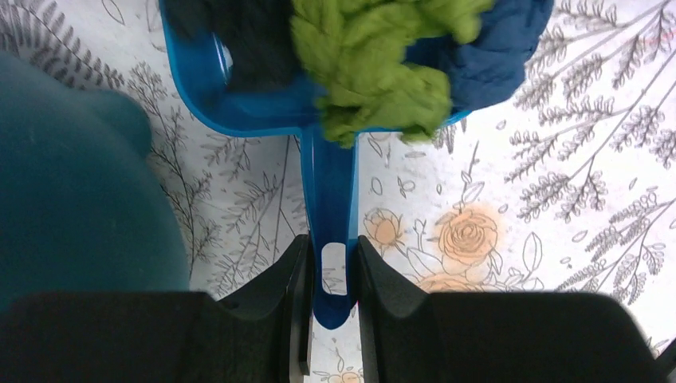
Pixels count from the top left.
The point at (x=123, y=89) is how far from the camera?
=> 0.152 m.
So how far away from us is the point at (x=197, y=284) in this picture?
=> 0.192 m.
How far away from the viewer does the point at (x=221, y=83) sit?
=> 0.131 m.
